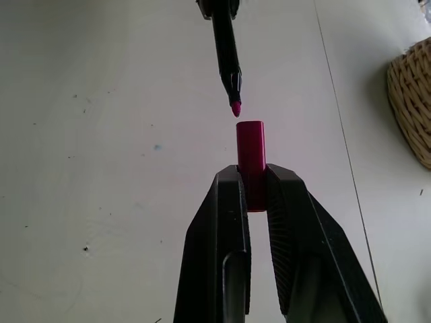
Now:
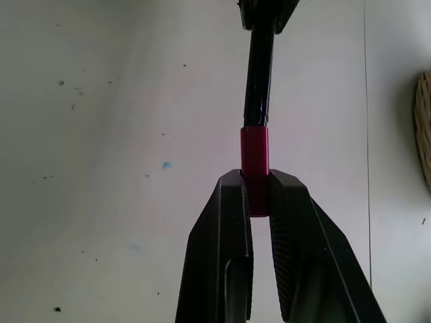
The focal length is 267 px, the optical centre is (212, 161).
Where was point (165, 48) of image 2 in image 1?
[147, 66]
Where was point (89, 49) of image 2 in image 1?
[92, 71]
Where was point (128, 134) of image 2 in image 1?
[125, 126]
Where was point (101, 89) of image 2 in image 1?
[103, 96]
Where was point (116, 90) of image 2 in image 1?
[114, 96]
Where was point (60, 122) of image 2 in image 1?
[76, 120]
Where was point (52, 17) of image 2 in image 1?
[66, 53]
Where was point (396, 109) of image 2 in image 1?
[368, 96]
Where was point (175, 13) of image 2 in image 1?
[152, 42]
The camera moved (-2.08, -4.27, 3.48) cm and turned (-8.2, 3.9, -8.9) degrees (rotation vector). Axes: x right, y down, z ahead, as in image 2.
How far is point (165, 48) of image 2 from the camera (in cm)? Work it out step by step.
Same point in image 1: (147, 66)
Lens distortion: small
Without the rotation = (147, 66) rotated by (8.2, -3.9, 8.9) degrees = (142, 7)
Shift in y = 7 - 48 = -41 px
Pixels from centre = 7 - 161 = -154 px
Depth = (focal length * move down - pixels from centre * move ahead) / shift = (267 * (-4.27) - (-154) * 3.48) / (-41) = (-1140.09 - (-535.92)) / (-41) = -604.17 / (-41) = 14.7 cm
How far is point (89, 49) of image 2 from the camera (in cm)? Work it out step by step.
Same point in image 1: (92, 71)
Lens distortion: small
Without the rotation = (92, 71) rotated by (8.2, -3.9, 8.9) degrees = (81, 1)
Shift in y = 1 - 49 = -48 px
Pixels from centre = 1 - 161 = -160 px
Depth = (focal length * move down - pixels from centre * move ahead) / shift = (267 * (-4.27) - (-160) * 3.48) / (-48) = (-1140.09 - (-556.8)) / (-48) = -583.29 / (-48) = 12.2 cm
